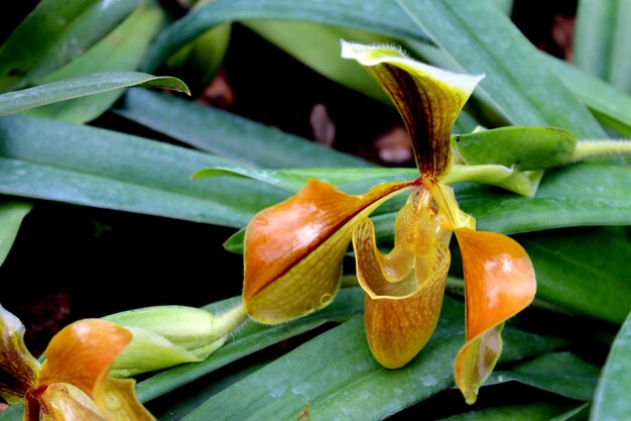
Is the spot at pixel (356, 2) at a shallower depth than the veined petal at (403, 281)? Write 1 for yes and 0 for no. 0
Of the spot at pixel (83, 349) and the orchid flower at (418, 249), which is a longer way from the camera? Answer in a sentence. Of the spot at pixel (83, 349) and the orchid flower at (418, 249), the one farther from the camera is the orchid flower at (418, 249).
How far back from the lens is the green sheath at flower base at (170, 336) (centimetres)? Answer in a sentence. The green sheath at flower base at (170, 336) lies at roughly 31.1 cm from the camera.
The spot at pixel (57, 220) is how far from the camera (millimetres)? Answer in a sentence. The camera is separated from the spot at pixel (57, 220) by 392 mm.
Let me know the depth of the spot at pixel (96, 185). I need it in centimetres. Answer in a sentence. The distance from the camera to the spot at pixel (96, 185) is 35.8 cm.
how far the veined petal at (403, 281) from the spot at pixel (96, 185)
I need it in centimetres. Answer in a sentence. The real-world distance between the veined petal at (403, 281) and the spot at pixel (96, 185) is approximately 11.3 cm.
